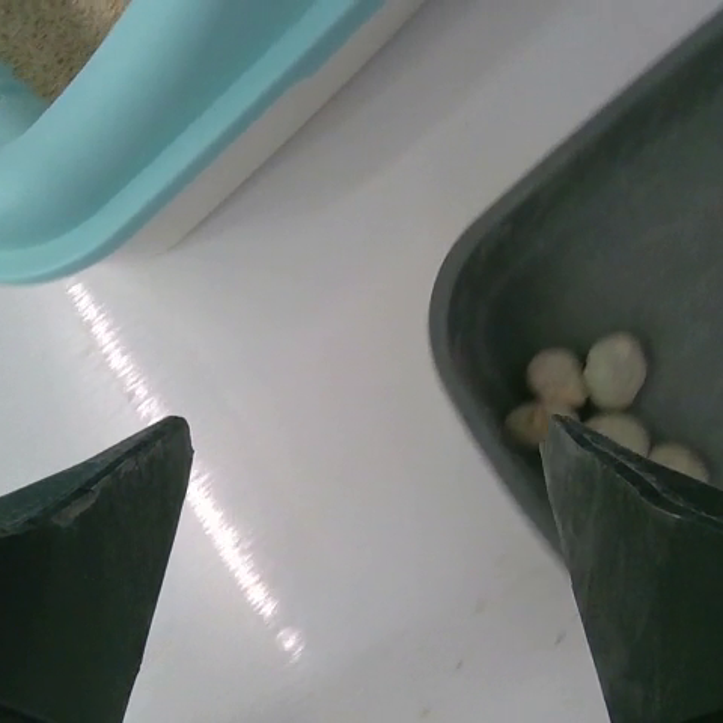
### I need to line up with the dark grey rectangular plastic tray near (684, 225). How far sideways? Tell me briefly.
16.0 centimetres to the right, more or less.

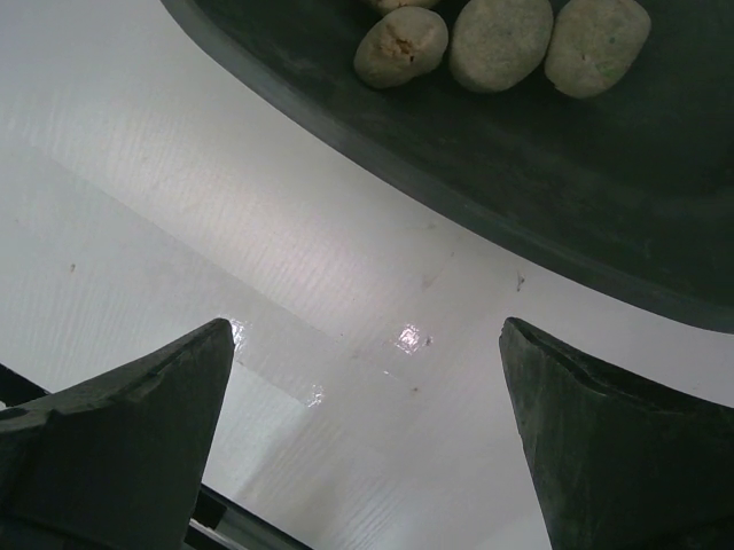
### I need to line up with the dark grey rectangular plastic tray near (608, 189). How far sideways? Tell me briefly.
9.3 centimetres to the right, more or less.

